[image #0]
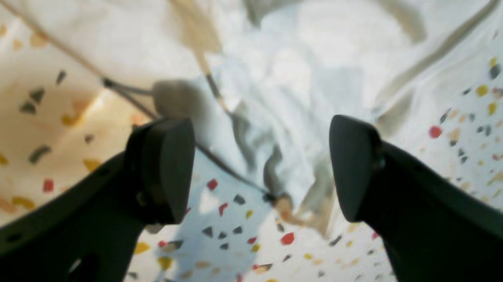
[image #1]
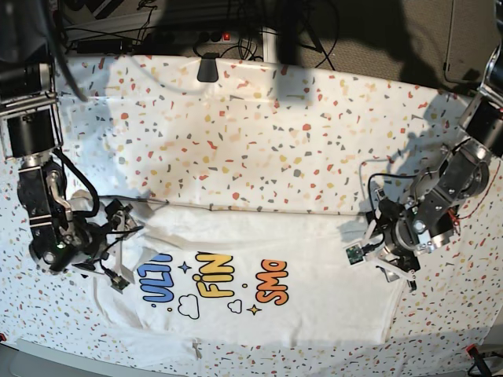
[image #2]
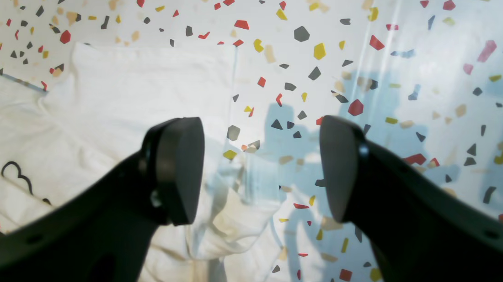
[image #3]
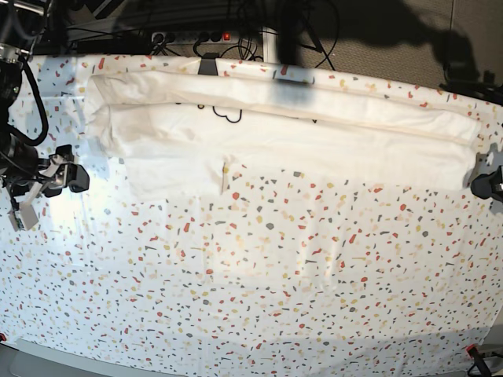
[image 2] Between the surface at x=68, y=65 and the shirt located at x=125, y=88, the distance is 7.6 cm.
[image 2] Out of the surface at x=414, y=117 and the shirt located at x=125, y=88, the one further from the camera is the shirt located at x=125, y=88.
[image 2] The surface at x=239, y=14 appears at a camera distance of 23.9 cm.
